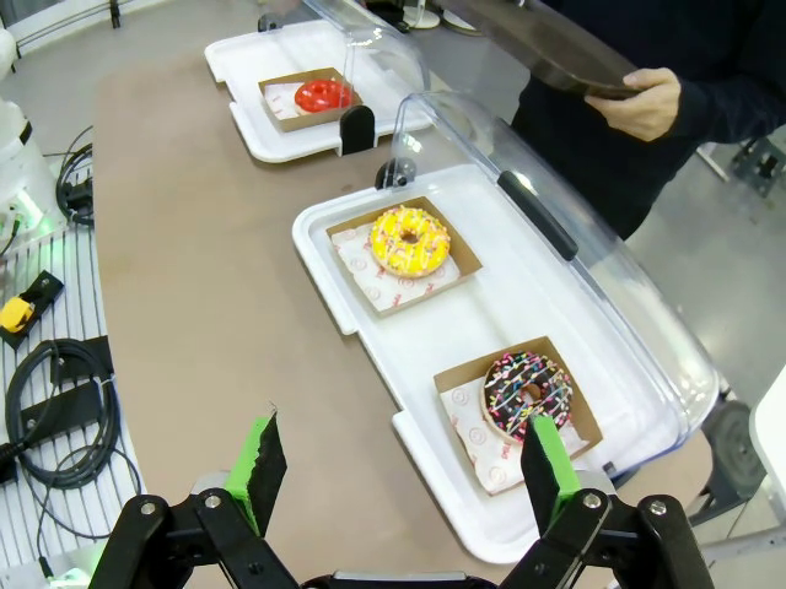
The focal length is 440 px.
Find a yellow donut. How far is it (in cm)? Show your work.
Position in the image: (410, 242)
Opposite edges: (378, 217), (438, 266)
Apparent span = sqrt((438 - 378)^2 + (266 - 217)^2) = 77 px
Actual span: about 9.4 cm
Depth = focal length * actual span / apparent span = 440 * 9.4 / 77 = 53.7 cm
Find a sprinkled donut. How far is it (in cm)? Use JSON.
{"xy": [525, 385], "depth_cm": 42.4}
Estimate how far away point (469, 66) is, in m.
2.607
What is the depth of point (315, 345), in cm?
47.1
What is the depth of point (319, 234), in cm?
53.0
